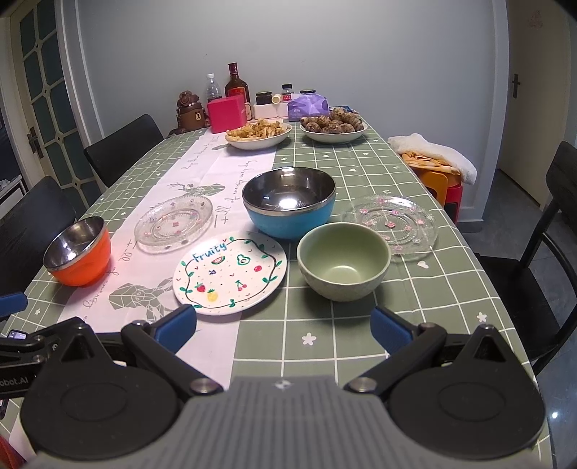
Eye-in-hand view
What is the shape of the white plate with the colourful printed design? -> The plate is round.
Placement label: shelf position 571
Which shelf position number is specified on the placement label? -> The specified shelf position is 571.
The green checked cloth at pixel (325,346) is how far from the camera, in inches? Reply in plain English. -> The green checked cloth at pixel (325,346) sits about 10.0 in away.
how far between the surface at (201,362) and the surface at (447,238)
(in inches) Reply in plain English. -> That's roughly 14.4 in.
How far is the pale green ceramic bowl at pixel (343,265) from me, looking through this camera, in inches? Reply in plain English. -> Maybe 13.0 in.
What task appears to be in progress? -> Handling or arranging tableware.
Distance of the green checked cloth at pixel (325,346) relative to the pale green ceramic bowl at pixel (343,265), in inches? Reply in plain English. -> About 4.4 in apart.
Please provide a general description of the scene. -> A long table with a checked covering stands in a room with grey walls, with dark chairs around it. Several bowls and plates are arranged on the table, while bottles, jars and other items stand at its far end. Black robotic gripper parts with blue pads are visible in the foreground.
